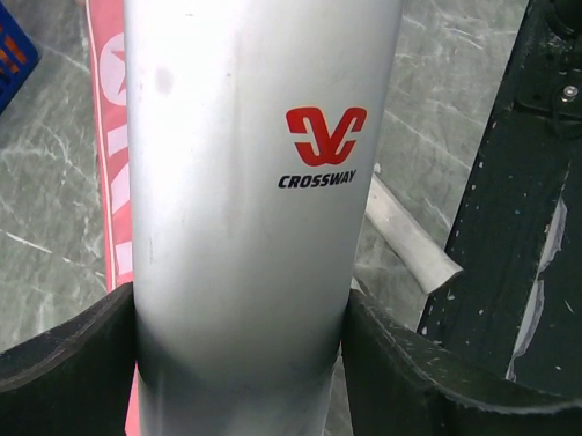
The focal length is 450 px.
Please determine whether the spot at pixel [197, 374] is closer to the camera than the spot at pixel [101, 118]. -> yep
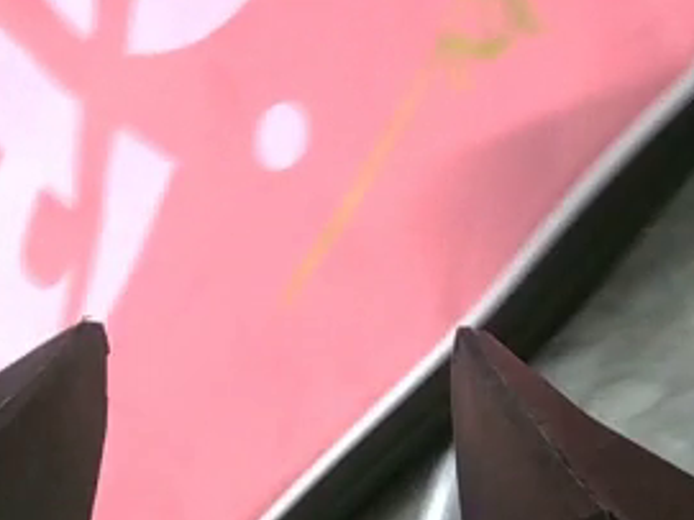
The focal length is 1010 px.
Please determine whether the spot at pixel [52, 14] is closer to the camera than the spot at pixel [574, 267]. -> nope
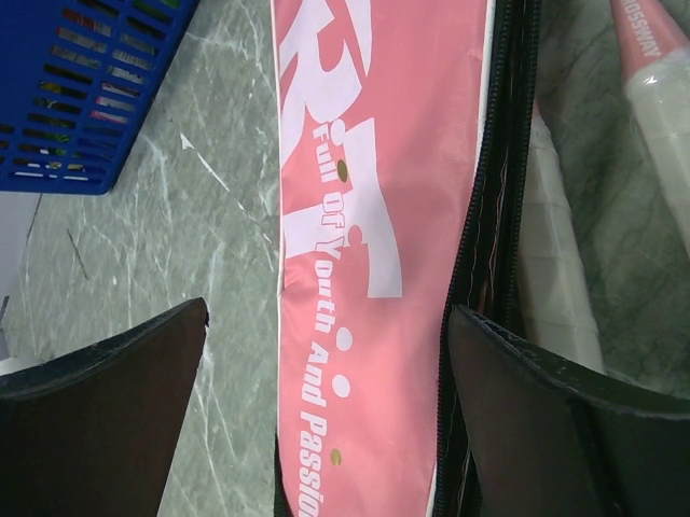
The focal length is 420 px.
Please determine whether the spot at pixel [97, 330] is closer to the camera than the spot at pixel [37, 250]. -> yep
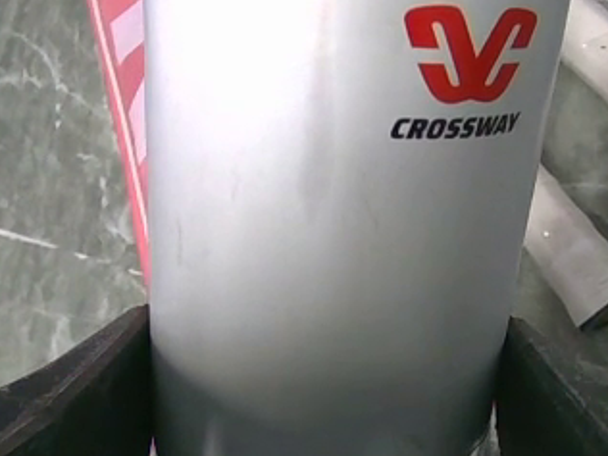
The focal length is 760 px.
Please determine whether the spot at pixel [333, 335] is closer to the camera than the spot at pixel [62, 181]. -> yep
